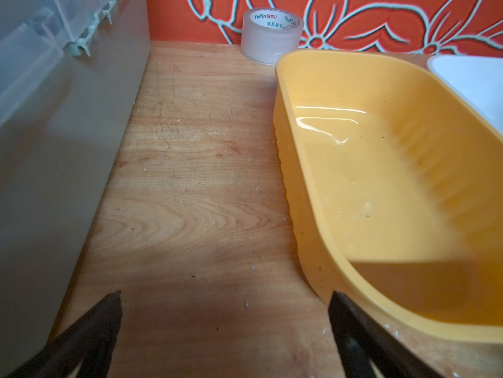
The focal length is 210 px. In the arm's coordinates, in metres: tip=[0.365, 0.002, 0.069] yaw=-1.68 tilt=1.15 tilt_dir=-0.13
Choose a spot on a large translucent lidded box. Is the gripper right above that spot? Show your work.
Large translucent lidded box: pixel (0, 164)
Spot straight below the gripper: (219, 322)
Error right in the image ~ -0.092 m
Error up in the image ~ 0.037 m
Image right, in the arm's axes = (cos(yaw), sin(yaw)) = (cos(-1.68), sin(-1.68)) = (-0.109, -0.994)
Image up, in the arm's axes = (-sin(yaw), cos(yaw)) = (0.994, -0.109)
Move = error right * image right + error up * image up = -0.092 * (-0.109, -0.994) + 0.037 * (0.994, -0.109) = (0.047, 0.087) m
New position = tip + move = (0.365, 0.002) + (0.047, 0.087) = (0.412, 0.089) m
Length of the move = sqrt(0.047**2 + 0.087**2) = 0.099 m
Lined up (within 0.02 m)? 0.099 >= 0.02, so no
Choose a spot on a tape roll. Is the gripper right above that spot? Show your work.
Tape roll: pixel (271, 35)
Spot straight below the gripper: (219, 322)
Error right in the image ~ 0.071 m
Error up in the image ~ 0.338 m
Image right, in the arm's axes = (cos(yaw), sin(yaw)) = (cos(-1.68), sin(-1.68)) = (-0.109, -0.994)
Image up, in the arm's axes = (-sin(yaw), cos(yaw)) = (0.994, -0.109)
Move = error right * image right + error up * image up = 0.071 * (-0.109, -0.994) + 0.338 * (0.994, -0.109) = (0.328, -0.107) m
New position = tip + move = (0.365, 0.002) + (0.328, -0.107) = (0.693, -0.105) m
Length of the move = sqrt(0.328**2 + (-0.107)**2) = 0.345 m
Lined up (within 0.02 m)? 0.345 >= 0.02, so no
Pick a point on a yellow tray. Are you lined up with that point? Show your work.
Yellow tray: pixel (376, 170)
Spot straight below the gripper: (219, 322)
Error right in the image ~ 0.159 m
Error up in the image ~ 0.125 m
Image right, in the arm's axes = (cos(yaw), sin(yaw)) = (cos(-1.68), sin(-1.68)) = (-0.109, -0.994)
Image up, in the arm's axes = (-sin(yaw), cos(yaw)) = (0.994, -0.109)
Move = error right * image right + error up * image up = 0.159 * (-0.109, -0.994) + 0.125 * (0.994, -0.109) = (0.107, -0.172) m
New position = tip + move = (0.365, 0.002) + (0.107, -0.172) = (0.472, -0.170) m
Length of the move = sqrt(0.107**2 + (-0.172)**2) = 0.203 m
Lined up (within 0.02 m)? 0.203 >= 0.02, so no
